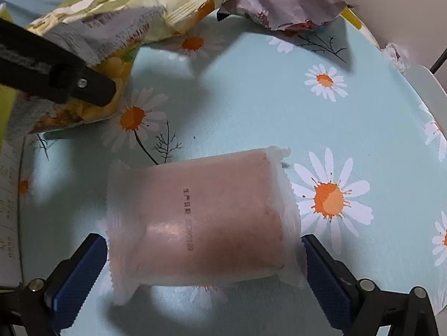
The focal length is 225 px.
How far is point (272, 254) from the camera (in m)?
0.098
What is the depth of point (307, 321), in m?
0.100
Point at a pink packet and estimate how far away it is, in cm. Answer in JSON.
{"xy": [201, 216], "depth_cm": 10.3}
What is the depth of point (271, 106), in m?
0.153
